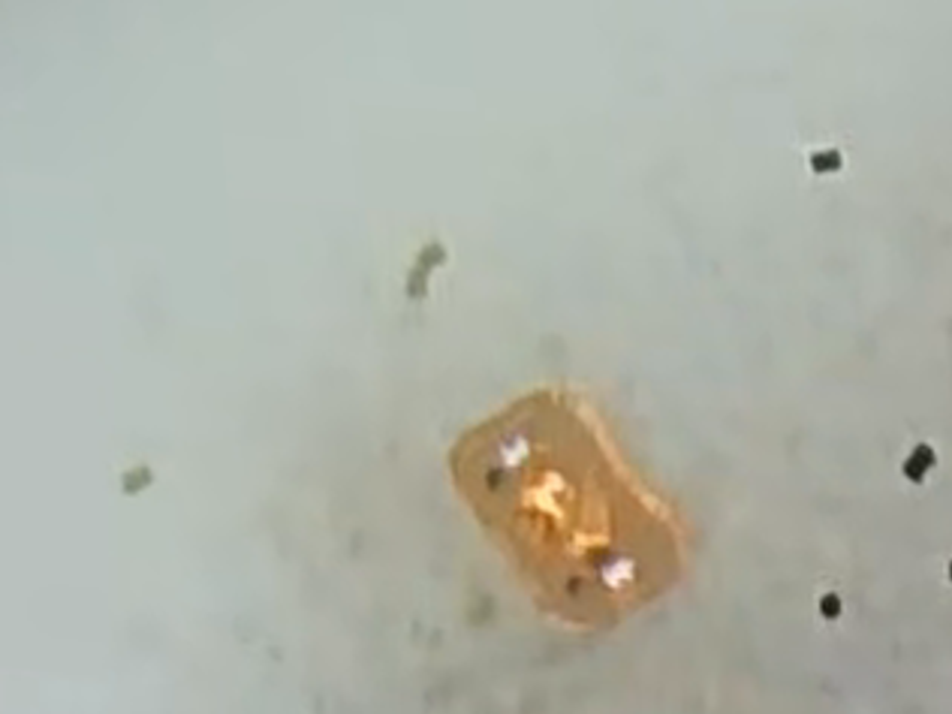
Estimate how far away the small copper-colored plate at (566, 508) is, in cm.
26.7
